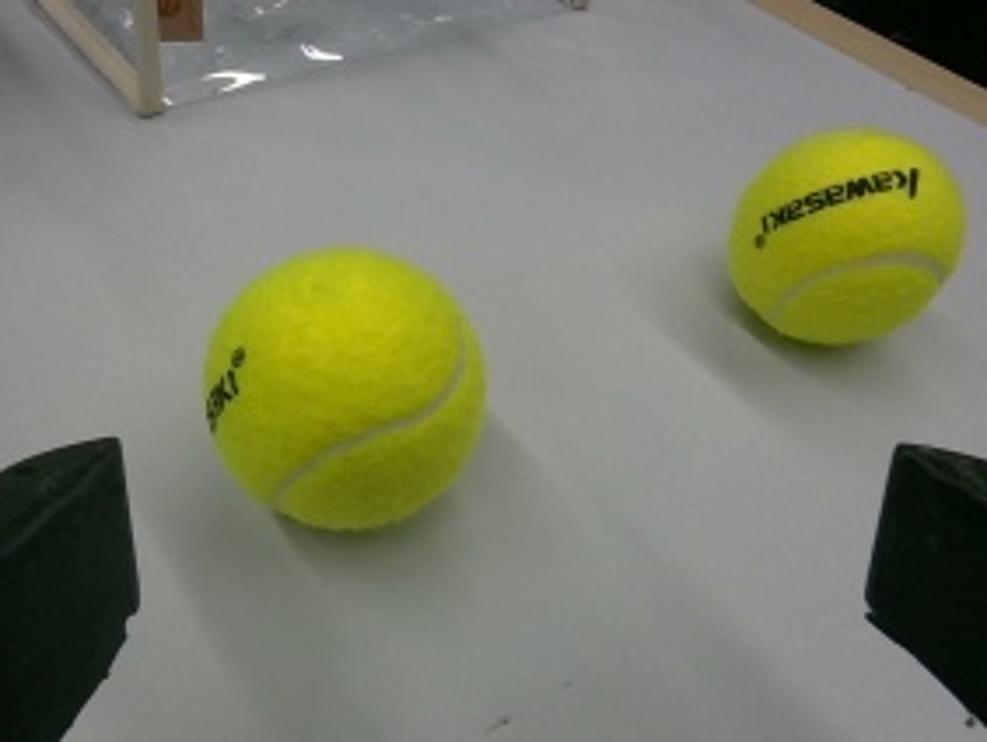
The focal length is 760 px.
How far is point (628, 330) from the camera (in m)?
0.254
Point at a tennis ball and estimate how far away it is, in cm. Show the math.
Position in the image: (341, 379)
Edges: (204, 390), (484, 390)
Apparent size = 484 − 204 = 280 px
Physical size ≈ 6.0 cm
Distance from the camera = focal length × physical size ÷ apparent size = 760 × 6.0 ÷ 280 = 16.3 cm
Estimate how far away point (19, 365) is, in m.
0.220
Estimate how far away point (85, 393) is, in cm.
21.6
